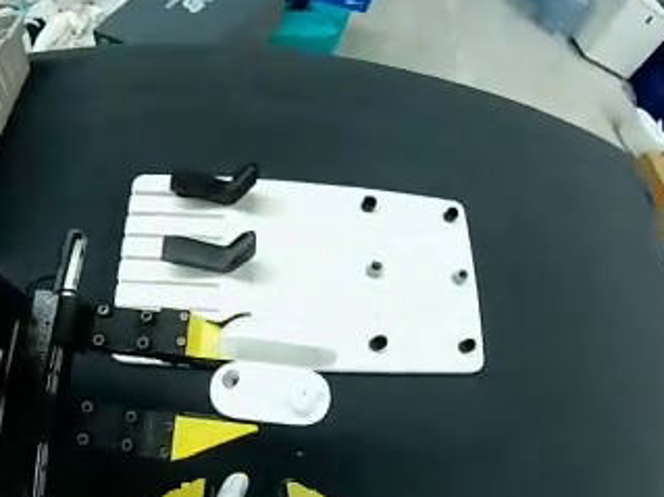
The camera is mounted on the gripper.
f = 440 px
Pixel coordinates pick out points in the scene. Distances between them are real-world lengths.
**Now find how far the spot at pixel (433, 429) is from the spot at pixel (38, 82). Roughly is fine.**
Estimated: 526 mm.

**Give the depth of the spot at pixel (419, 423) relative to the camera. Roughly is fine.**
Close to 324 mm.

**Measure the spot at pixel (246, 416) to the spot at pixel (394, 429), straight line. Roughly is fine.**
Estimated: 188 mm.

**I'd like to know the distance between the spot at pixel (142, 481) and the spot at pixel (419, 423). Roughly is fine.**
Around 216 mm.

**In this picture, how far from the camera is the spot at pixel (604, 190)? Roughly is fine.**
Approximately 508 mm.

